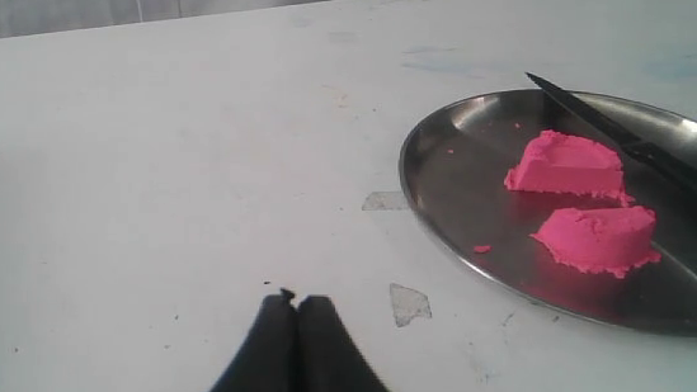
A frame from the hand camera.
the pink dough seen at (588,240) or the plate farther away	The plate.
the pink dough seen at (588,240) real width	3.6 cm.
